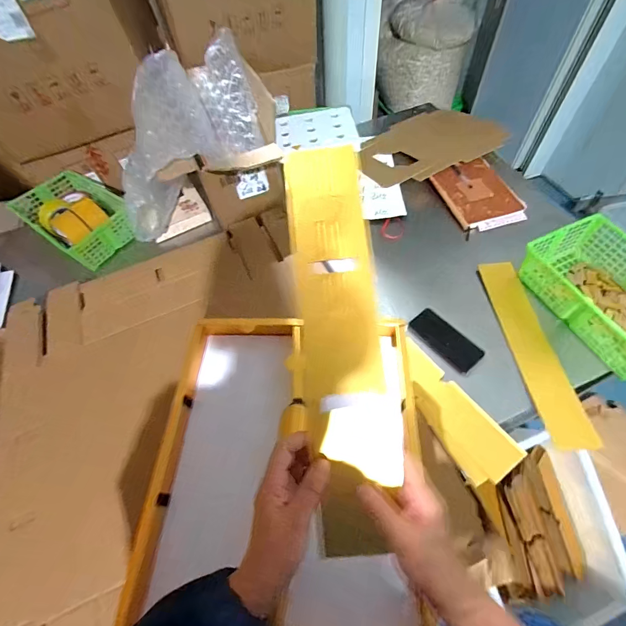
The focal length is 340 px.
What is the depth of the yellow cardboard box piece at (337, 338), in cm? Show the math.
Edges: (311, 150), (369, 480)
Actual size ≈ 36.2 cm
Size in the image = sqrt((369 - 311)^2 + (480 - 150)^2) = 335 px
Depth = focal length * actual size / size in the image = 340 * 36.2 / 335 = 36.7 cm
